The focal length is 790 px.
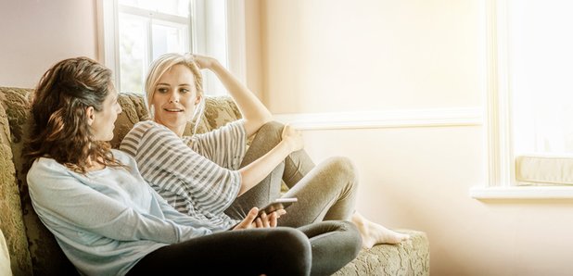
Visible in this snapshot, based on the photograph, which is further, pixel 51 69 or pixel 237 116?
pixel 237 116

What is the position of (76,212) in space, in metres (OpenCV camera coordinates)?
(-0.49, 0.18, 1.85)

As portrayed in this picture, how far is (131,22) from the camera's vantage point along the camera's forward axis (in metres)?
3.31

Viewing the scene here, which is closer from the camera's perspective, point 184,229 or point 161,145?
point 184,229

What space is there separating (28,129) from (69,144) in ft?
0.53

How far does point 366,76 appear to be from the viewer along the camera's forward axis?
363 centimetres

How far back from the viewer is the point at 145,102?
8.36 feet

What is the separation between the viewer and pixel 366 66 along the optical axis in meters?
3.63

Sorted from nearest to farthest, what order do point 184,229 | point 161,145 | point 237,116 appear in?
1. point 184,229
2. point 161,145
3. point 237,116

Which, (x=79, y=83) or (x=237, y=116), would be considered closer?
(x=79, y=83)

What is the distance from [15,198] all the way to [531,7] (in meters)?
2.42

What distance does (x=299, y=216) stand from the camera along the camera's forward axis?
2451 millimetres

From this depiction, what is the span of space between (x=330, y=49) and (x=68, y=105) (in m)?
1.94

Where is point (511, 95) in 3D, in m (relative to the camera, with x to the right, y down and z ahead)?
(0.93, -0.17, 3.26)

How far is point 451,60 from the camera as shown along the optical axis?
3436 mm

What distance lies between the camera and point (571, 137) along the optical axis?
3434mm

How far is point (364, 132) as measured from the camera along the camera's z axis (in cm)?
366

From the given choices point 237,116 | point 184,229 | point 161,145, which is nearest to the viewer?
point 184,229

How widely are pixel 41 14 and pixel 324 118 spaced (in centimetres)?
151

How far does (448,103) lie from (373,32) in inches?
18.9

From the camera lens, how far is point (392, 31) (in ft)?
11.7

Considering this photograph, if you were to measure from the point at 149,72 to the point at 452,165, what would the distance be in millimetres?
1521

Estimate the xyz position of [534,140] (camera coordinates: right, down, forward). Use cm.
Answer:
(109, 1, 346)
